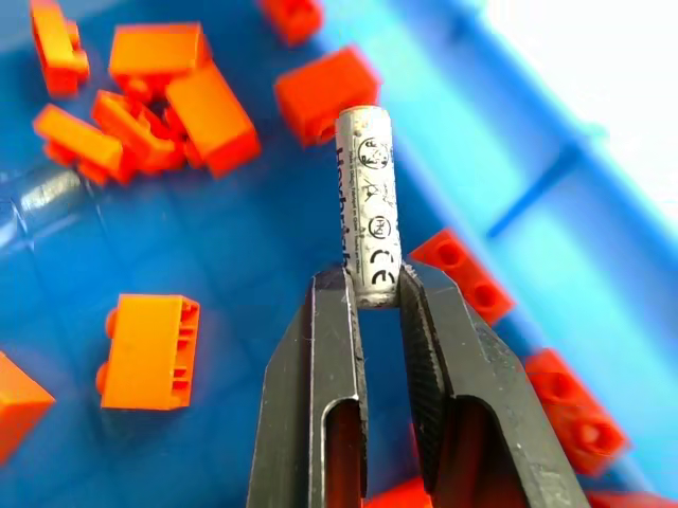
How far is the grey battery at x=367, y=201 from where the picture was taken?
About 9.6cm
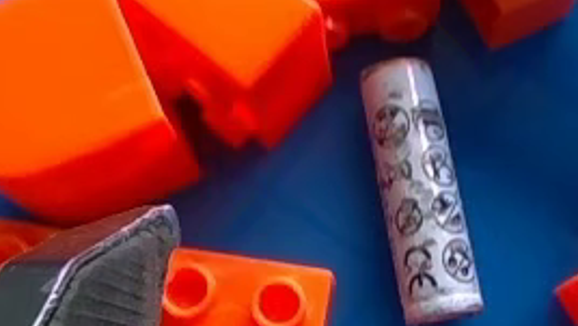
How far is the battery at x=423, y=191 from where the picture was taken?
About 15.0cm
